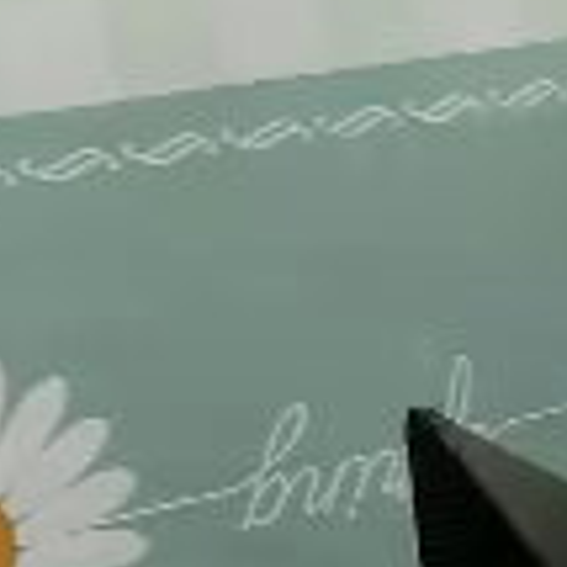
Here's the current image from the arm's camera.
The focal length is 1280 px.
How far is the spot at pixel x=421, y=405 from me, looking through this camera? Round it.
about 18 inches
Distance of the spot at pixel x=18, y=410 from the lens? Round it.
about 16 inches
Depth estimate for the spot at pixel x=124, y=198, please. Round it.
about 16 inches
